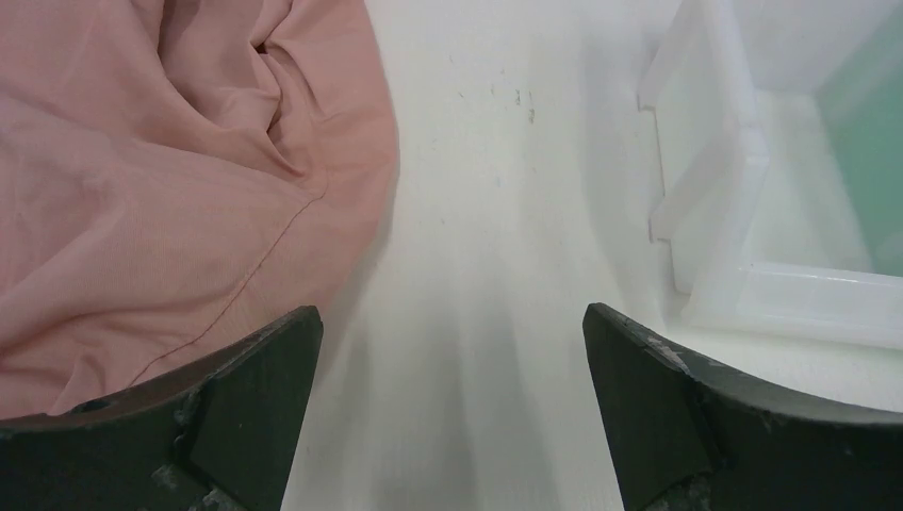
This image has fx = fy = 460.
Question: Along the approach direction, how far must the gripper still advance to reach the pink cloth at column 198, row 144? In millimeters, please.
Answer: Around 80 millimeters to go.

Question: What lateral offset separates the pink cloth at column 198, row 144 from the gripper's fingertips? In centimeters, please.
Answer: 10.8 centimeters left or so.

